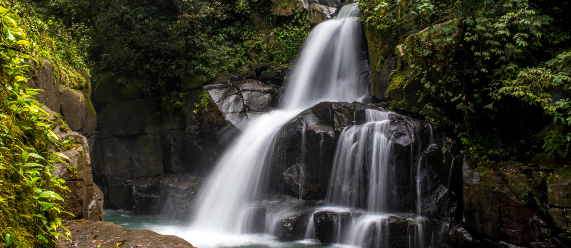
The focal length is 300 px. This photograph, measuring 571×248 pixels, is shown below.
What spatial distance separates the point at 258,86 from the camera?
10.6 metres

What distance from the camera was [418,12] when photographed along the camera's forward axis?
748 cm

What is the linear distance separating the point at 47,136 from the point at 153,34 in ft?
35.3

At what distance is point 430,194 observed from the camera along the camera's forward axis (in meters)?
6.52

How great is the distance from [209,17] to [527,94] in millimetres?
11632

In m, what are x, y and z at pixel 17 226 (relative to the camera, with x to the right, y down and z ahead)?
(-1.86, 0.71, 2.05)

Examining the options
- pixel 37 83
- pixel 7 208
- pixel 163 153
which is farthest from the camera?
pixel 163 153

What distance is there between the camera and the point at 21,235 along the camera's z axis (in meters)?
2.05

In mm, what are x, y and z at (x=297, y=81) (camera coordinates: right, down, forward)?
(449, -1626, 11453)

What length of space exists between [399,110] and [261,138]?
397 cm

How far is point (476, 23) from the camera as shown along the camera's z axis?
6.41 m

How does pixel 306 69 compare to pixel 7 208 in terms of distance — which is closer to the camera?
pixel 7 208

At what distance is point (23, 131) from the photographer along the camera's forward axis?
2402 mm

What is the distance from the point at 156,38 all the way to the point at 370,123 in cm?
945

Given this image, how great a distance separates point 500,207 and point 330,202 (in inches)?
136

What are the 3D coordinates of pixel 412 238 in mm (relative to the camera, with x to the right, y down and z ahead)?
(2584, 2314, 6012)

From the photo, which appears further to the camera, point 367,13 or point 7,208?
point 367,13

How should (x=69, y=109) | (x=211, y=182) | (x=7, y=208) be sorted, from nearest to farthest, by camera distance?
(x=7, y=208)
(x=69, y=109)
(x=211, y=182)

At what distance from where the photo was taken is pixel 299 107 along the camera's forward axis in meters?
10.8

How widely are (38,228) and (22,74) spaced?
1417 mm

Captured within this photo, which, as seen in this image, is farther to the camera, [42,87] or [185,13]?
[185,13]

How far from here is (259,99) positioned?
10.2 metres

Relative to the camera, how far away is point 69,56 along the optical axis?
7.59 meters
